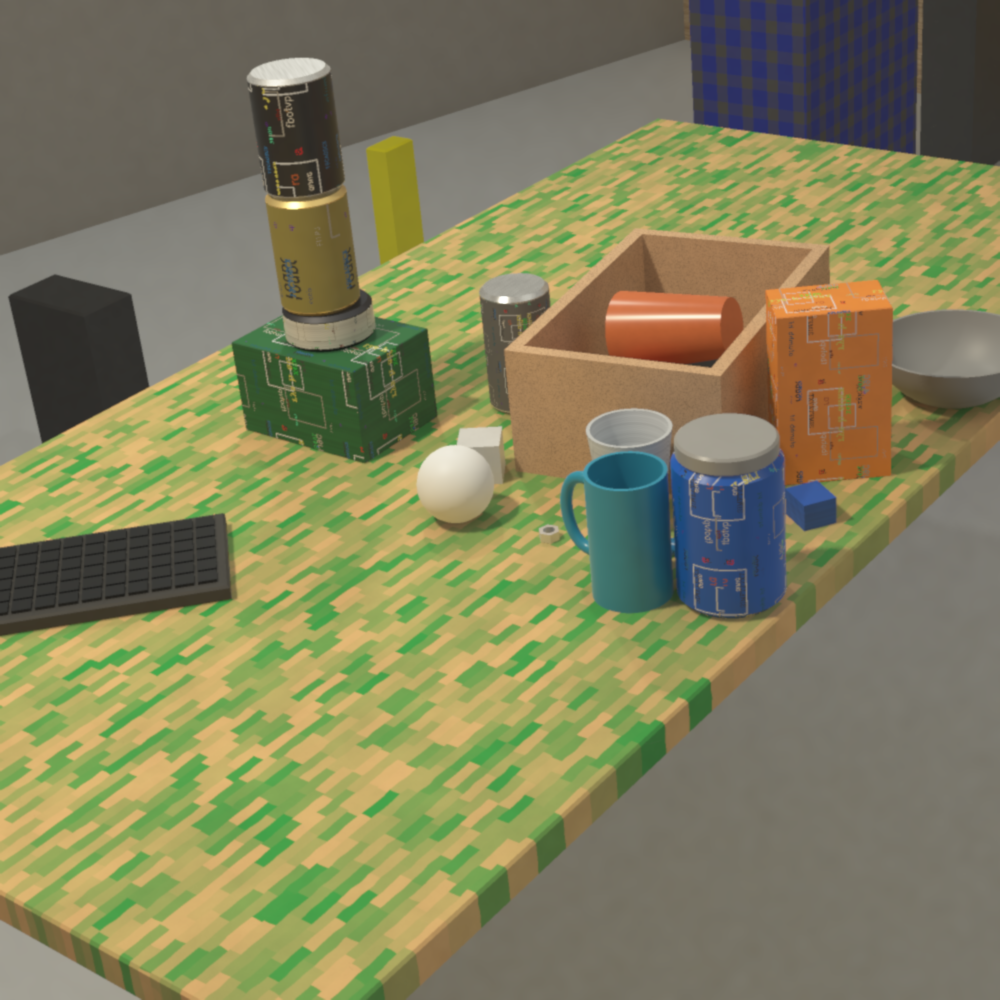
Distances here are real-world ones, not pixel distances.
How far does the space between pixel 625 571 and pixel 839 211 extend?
0.891 meters

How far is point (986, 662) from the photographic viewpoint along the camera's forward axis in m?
2.803

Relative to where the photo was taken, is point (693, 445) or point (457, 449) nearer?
point (693, 445)

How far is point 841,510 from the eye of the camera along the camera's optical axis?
1.589m

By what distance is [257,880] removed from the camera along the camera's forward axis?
123.3 centimetres

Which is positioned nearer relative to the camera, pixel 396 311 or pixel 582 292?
pixel 582 292

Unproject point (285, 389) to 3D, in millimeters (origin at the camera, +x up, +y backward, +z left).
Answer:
(104, -1764, 201)

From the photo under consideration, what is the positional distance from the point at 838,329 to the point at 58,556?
2.249 ft

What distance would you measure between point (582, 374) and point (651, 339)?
0.099m

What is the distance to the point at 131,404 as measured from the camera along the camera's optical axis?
1903 millimetres

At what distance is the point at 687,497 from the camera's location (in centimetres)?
141.7

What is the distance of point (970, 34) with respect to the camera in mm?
4409

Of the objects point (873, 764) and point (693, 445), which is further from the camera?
point (873, 764)

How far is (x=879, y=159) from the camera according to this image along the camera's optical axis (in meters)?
2.345

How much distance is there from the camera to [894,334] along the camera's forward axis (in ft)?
5.881

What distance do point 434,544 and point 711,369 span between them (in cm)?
27.6

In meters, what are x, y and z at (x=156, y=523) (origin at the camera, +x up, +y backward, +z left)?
(-0.021, -1.647, 0.300)
